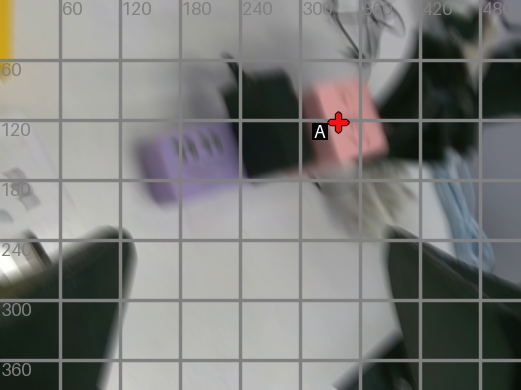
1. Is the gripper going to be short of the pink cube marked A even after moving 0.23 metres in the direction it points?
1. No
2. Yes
1
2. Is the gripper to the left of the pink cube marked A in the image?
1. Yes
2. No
1
